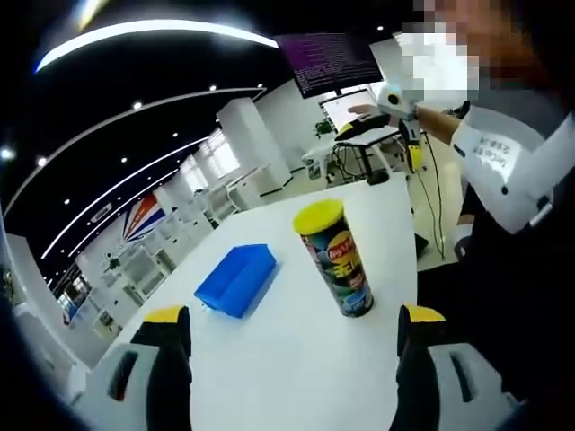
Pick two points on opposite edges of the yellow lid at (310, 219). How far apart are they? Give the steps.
Actual size ~ 7.0 cm
Endpoints: (293, 228), (342, 204)
Size in pixels = sqrt((342 - 293)**2 + (228 - 204)**2) = 55 px
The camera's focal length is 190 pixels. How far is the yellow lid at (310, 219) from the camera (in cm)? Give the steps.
Depth = focal length * actual size / size in pixels = 190 * 7.0 / 55 = 24.2 cm
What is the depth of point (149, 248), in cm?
183.6
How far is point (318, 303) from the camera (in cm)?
37.2
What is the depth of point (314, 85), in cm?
72.1
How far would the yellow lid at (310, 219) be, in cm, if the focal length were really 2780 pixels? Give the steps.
Depth = focal length * actual size / size in pixels = 2780 * 7.0 / 55 = 353.8 cm
